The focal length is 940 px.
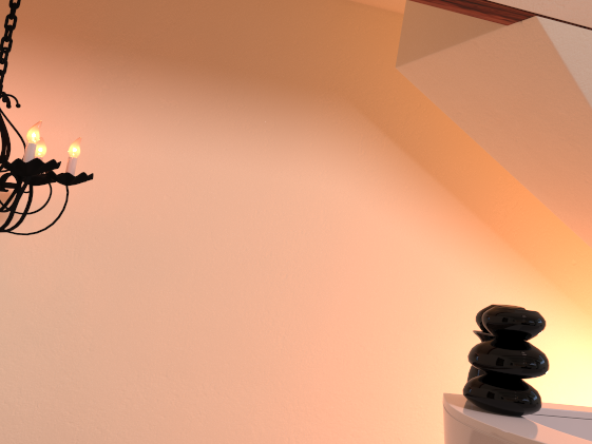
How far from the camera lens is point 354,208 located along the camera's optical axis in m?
3.50

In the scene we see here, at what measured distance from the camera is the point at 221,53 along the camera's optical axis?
3.35 meters

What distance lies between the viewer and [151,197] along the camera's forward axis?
10.7 feet

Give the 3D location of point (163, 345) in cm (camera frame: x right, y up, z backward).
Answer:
(-46, -43, -327)

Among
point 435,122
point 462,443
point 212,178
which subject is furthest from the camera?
point 435,122

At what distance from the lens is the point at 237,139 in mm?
3358

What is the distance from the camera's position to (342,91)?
3494 millimetres

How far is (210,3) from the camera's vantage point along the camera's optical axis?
132 inches

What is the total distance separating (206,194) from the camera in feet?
10.9

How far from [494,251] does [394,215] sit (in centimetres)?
46

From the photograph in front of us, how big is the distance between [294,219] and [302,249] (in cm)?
11

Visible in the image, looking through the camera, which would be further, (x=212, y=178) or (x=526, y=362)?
(x=212, y=178)

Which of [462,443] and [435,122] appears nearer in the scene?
[462,443]

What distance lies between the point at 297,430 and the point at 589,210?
52.1 inches

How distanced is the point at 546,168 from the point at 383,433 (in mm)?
1262

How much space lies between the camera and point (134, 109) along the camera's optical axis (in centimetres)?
324

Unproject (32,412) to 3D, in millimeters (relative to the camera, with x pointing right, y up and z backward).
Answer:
(-870, -630, -3133)

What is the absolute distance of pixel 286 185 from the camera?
3413 millimetres

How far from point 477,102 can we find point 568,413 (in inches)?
43.8

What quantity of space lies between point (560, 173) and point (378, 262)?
901 mm

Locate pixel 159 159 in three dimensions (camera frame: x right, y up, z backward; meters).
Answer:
(-0.47, 0.22, -3.26)

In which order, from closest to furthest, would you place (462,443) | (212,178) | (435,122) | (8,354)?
(462,443) → (8,354) → (212,178) → (435,122)
